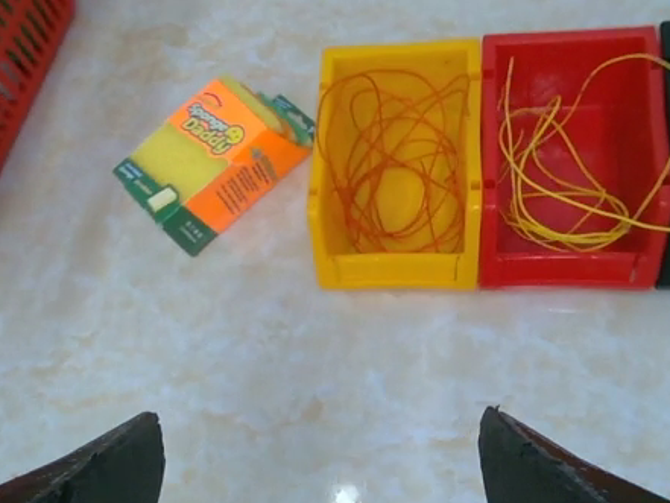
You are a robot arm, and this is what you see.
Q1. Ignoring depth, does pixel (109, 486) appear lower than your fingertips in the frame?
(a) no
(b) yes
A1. b

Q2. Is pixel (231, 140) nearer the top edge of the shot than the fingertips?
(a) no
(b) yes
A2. b

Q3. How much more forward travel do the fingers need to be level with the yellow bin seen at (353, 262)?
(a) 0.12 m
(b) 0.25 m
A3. b

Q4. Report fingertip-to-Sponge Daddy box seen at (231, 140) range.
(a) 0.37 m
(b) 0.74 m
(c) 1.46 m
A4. a

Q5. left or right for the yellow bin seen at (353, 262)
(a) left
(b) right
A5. b

